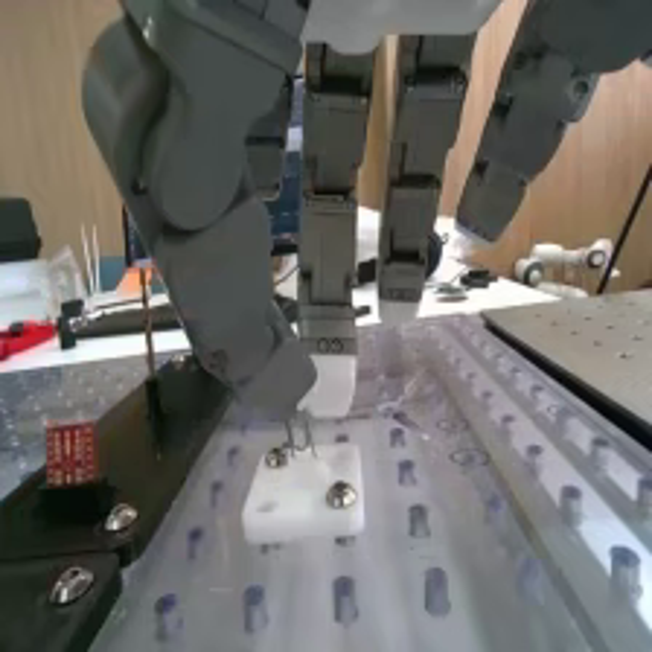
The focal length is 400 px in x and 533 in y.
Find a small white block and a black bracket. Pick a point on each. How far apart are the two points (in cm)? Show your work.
Small white block: pixel (304, 502), depth ≈ 13.2 cm
Black bracket: pixel (161, 452), depth ≈ 17.6 cm
Difference across the image ≈ 6.6 cm
Depth difference = 17.6 − 13.2 = 4.4 cm
Total distance = √(difference across the image² + depth difference²) = √(6.6² + 4.4²) = 7.9 cm
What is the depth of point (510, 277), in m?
2.48
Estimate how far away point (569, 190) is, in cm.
251.6
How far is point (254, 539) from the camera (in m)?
0.13
